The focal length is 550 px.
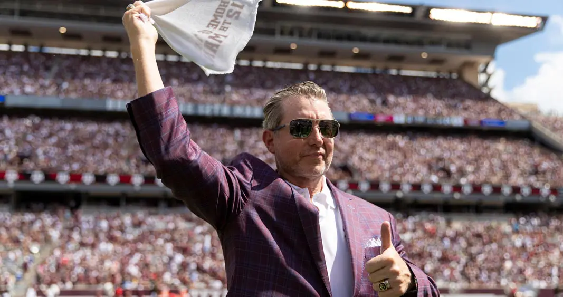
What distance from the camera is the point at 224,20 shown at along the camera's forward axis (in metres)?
2.38

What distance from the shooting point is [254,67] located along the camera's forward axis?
1603 inches

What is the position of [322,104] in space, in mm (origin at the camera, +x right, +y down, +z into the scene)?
(162, -177, 2197)

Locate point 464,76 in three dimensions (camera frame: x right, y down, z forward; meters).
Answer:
(15.15, -5.95, 45.62)

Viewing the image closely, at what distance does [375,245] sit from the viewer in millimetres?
2154

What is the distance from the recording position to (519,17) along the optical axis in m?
41.5

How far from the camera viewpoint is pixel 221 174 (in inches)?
74.1

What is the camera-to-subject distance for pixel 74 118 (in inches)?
1355

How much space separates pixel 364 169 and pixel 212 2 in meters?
29.1

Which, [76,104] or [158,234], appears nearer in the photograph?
[158,234]

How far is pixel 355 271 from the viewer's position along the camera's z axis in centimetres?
201

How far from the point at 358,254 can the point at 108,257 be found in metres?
17.2

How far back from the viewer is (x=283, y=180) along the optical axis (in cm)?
206

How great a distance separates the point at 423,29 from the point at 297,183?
41813mm

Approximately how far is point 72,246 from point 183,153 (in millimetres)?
18854

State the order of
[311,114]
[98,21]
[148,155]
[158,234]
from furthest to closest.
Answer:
[98,21] → [158,234] → [311,114] → [148,155]

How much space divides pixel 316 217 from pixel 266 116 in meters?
0.48

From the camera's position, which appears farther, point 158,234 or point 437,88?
point 437,88

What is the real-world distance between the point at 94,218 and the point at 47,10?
2001 centimetres

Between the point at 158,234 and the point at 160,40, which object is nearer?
the point at 158,234

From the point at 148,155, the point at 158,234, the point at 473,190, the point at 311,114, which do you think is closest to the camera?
the point at 148,155

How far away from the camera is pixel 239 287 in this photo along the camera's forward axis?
1907 mm

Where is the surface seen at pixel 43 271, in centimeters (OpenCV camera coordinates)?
(-708, 366, 1631)
